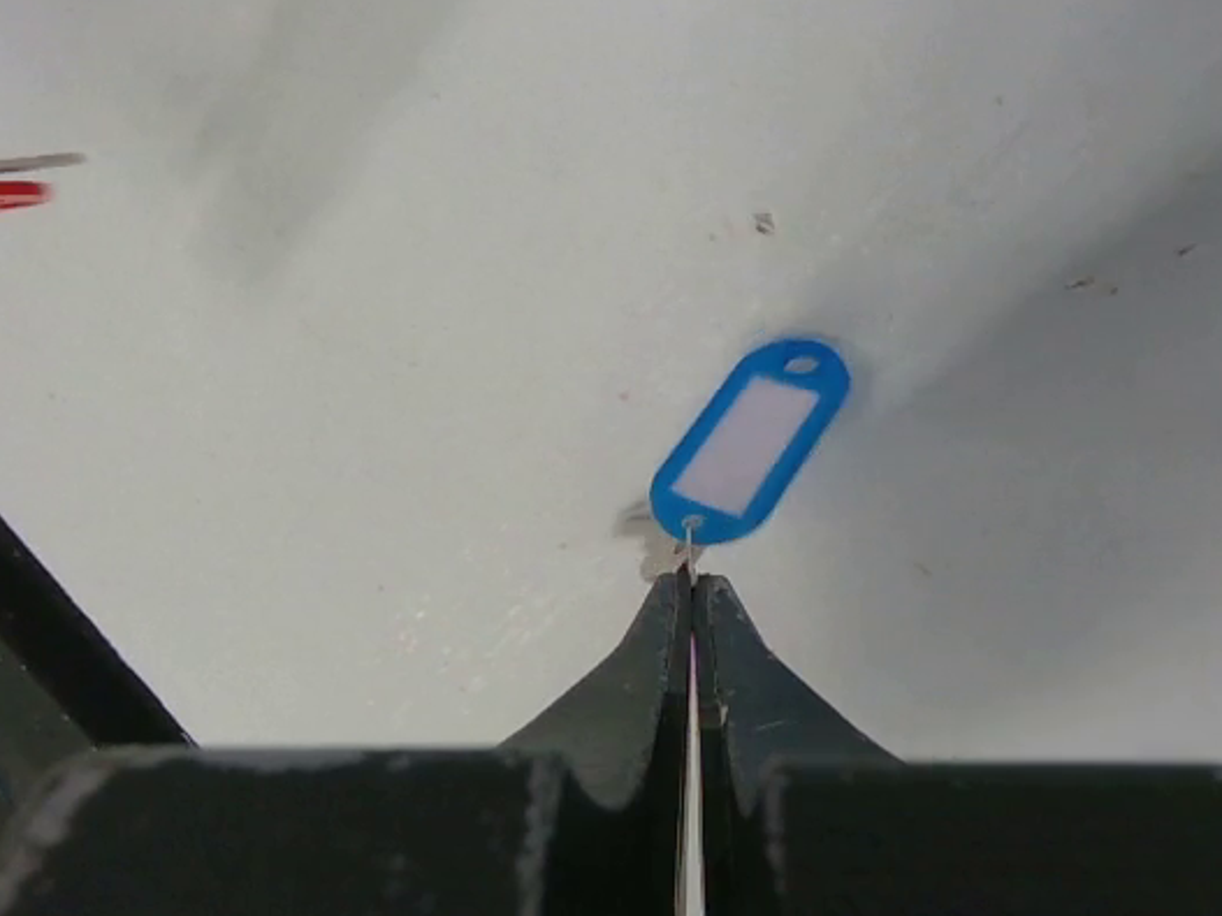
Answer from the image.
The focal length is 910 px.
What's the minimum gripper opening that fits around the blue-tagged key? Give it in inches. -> 0.9
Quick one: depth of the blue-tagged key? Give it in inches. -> 7.0
